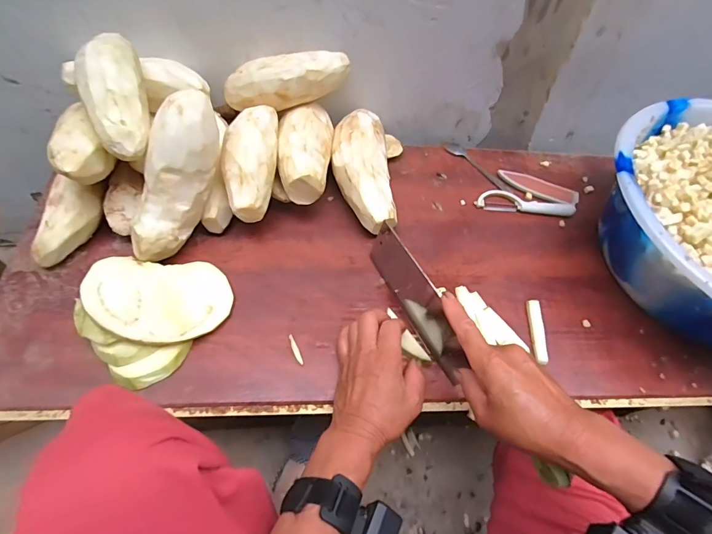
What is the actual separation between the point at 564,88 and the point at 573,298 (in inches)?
13.04

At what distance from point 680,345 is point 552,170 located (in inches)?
11.75

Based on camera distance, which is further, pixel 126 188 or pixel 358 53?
pixel 358 53

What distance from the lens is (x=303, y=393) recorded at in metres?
0.419

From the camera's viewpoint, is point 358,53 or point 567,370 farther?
point 358,53

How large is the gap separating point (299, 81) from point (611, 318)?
48.4 centimetres

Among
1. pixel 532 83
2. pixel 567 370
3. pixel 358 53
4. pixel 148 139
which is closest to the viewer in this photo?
pixel 148 139

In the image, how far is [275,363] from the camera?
0.431 metres

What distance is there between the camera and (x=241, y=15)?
487 mm

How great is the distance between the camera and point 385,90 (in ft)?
1.893

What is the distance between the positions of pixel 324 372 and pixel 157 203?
0.254 meters

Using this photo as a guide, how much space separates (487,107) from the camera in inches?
24.66

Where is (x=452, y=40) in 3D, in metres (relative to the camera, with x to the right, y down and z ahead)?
(0.128, -0.302, 0.535)

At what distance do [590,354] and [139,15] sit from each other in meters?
0.658

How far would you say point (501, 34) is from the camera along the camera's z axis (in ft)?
1.755

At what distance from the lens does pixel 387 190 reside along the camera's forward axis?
0.509 m

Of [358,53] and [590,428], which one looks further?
[358,53]

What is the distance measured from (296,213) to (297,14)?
9.51 inches

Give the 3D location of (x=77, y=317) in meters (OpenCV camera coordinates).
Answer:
(-0.280, 0.050, 0.404)

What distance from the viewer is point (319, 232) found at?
0.523 m

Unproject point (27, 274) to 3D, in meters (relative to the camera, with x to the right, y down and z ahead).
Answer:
(-0.366, 0.009, 0.448)

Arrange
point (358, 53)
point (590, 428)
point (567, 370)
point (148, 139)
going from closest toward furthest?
point (590, 428)
point (148, 139)
point (567, 370)
point (358, 53)

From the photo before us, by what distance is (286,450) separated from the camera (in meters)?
0.642
